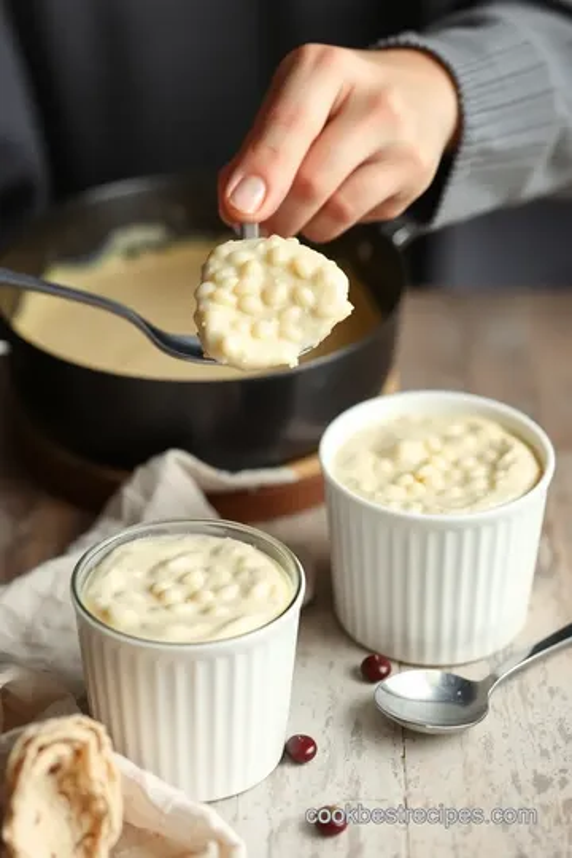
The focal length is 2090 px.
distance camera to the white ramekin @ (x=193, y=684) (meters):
0.748
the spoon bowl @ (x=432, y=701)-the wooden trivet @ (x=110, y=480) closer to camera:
spoon bowl
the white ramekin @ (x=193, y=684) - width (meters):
0.077
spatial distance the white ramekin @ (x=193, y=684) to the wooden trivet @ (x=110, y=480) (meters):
0.200
